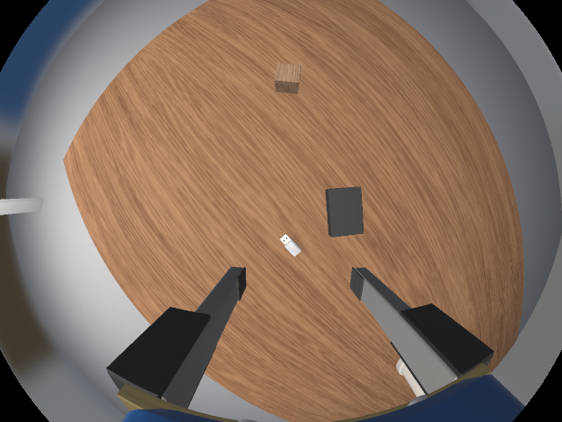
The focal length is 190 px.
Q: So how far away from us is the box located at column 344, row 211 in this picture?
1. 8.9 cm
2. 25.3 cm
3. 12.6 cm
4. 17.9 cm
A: 2.
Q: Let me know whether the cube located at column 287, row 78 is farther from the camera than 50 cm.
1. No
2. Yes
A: 1.
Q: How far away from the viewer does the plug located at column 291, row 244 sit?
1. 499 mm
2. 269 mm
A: 2.
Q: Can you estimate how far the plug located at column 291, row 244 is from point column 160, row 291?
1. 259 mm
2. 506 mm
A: 1.
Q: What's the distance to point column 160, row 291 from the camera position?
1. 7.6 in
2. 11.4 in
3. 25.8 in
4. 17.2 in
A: 2.
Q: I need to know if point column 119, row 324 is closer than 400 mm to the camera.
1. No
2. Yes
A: 1.
